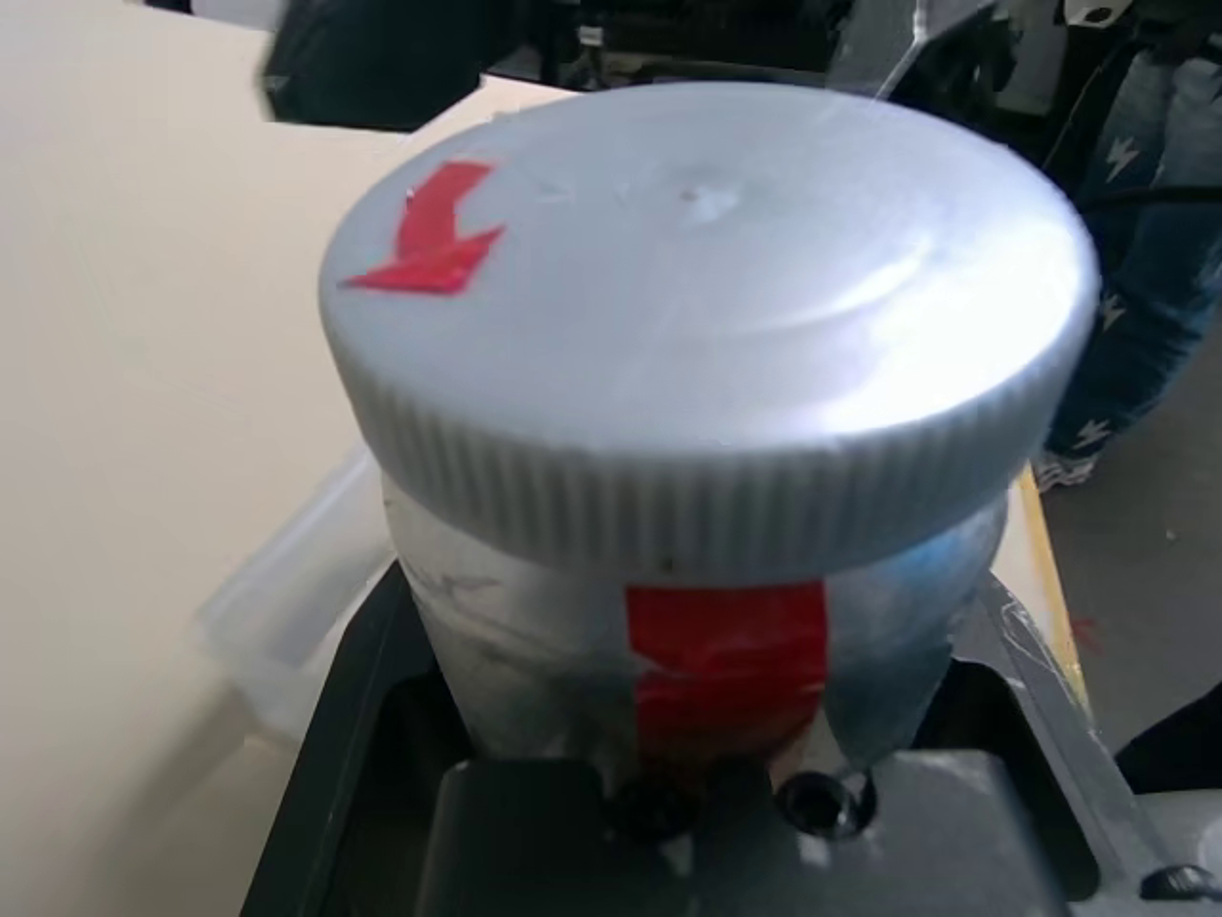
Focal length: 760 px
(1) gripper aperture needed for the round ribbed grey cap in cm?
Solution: 5.7
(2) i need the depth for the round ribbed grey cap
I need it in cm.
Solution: 5.5
